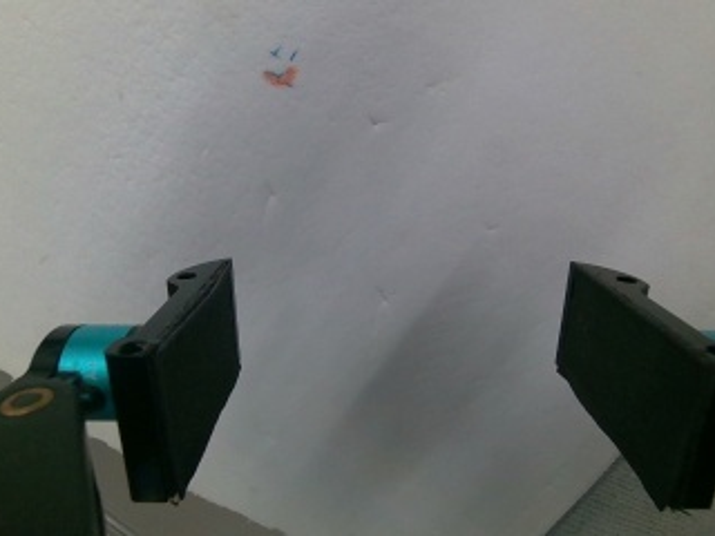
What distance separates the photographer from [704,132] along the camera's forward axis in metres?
0.121

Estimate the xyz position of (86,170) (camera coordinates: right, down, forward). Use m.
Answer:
(-0.080, -0.029, 0.140)

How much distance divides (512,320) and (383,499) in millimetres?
67

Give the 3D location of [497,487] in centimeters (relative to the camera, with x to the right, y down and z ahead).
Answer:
(4.1, 6.5, 14.2)

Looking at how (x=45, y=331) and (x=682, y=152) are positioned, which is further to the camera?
(x=45, y=331)

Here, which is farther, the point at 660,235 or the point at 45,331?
the point at 45,331

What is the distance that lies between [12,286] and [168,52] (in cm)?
8.7

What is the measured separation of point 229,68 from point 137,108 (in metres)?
0.029

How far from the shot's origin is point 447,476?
0.469 feet

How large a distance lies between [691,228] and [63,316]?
0.180m

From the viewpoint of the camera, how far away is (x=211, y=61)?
0.430 feet

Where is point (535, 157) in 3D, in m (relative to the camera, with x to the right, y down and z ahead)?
(0.046, -0.029, 0.126)

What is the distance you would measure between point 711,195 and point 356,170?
9.1 centimetres

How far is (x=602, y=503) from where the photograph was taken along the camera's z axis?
0.139 metres

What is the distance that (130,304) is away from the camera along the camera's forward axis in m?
0.145

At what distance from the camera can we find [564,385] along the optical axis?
135mm

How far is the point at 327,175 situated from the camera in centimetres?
13.3

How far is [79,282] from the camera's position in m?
0.146

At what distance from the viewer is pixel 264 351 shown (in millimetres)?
143

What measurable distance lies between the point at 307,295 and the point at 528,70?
0.275 ft
